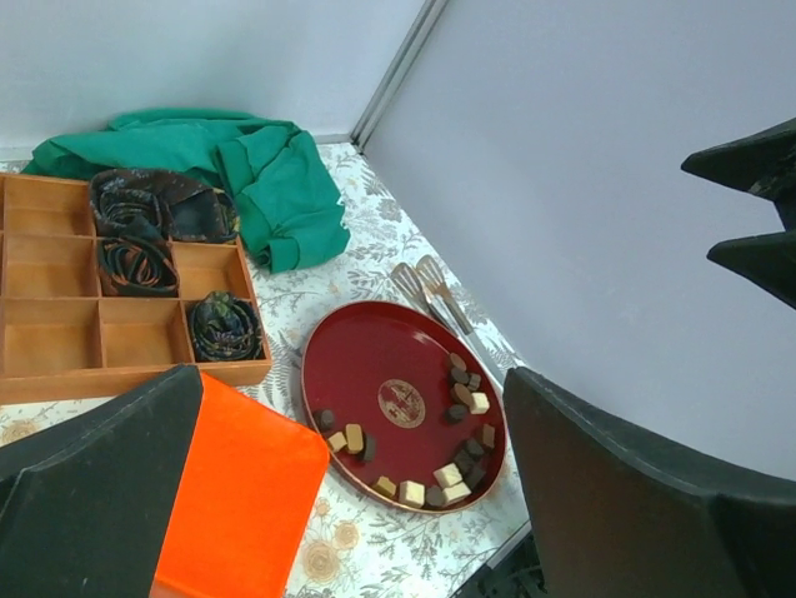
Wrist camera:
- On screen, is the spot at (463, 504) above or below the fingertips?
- below
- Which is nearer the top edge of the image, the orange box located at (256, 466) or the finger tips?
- the finger tips
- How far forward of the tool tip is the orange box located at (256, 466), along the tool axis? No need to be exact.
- 128 mm
